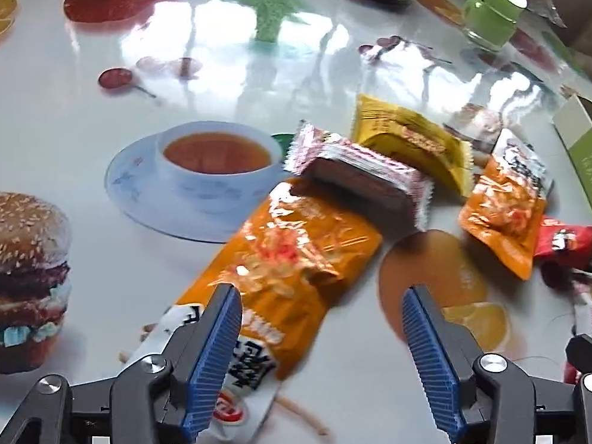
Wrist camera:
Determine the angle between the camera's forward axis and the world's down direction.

approx. 30 deg

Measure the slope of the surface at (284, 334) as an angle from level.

approx. 17 deg

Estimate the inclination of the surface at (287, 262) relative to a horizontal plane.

approx. 5 deg

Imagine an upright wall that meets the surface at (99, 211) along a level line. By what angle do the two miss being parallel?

approx. 90 deg

